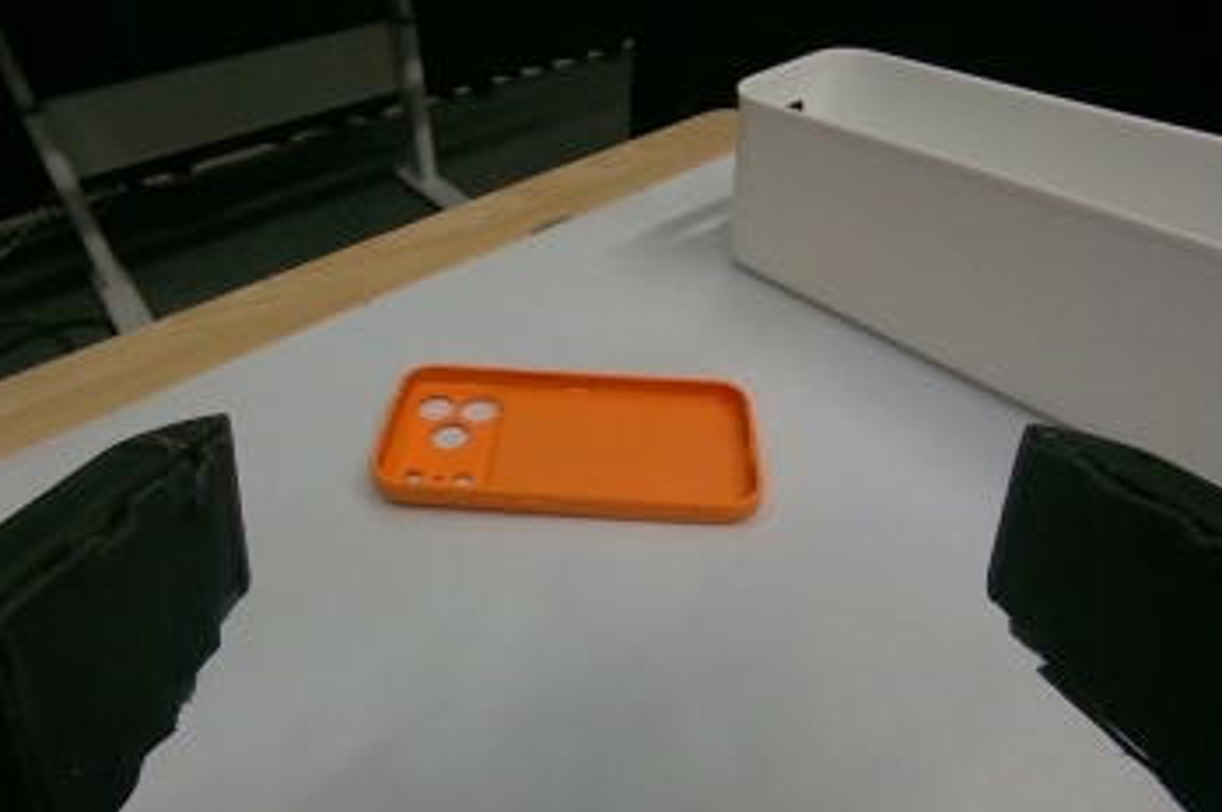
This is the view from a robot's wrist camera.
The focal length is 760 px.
Seen in the photo, is the orange phone case at <533, 442> positioned left or right of the long white bin at <1038, 232>?
a) right
b) left
=> b) left
To get the orange phone case at <533, 442> onto the long white bin at <1038, 232>, is the required image direction down or up?
a) up
b) down
=> a) up
